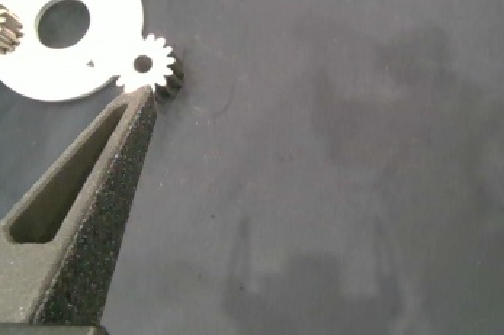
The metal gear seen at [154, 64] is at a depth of 380 mm.
